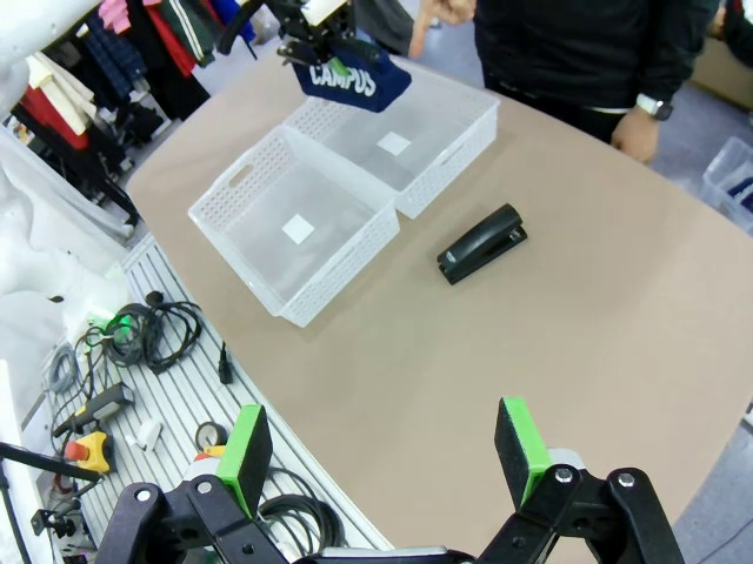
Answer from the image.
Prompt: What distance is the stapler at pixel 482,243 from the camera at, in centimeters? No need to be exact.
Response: 50cm

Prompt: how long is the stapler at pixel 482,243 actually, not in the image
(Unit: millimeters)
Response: 116mm

